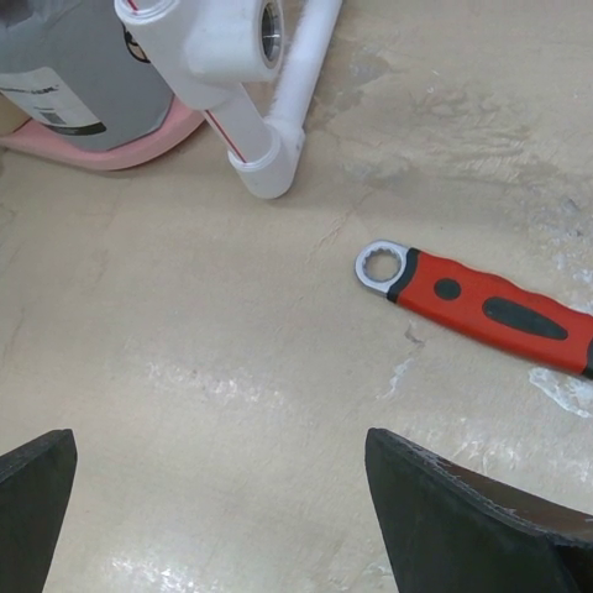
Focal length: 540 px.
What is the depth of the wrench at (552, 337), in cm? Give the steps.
True size ≈ 3.1 cm
Edge pixels: (542, 363), (565, 306)
Size in pixels = √((565 − 542)² + (363 − 306)²) = 61 px
Distance from the camera = focal length × true size / size in pixels = 540 × 3.1 / 61 = 27.4 cm
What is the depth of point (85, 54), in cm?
31.3
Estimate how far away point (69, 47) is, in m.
0.305
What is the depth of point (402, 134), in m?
0.344
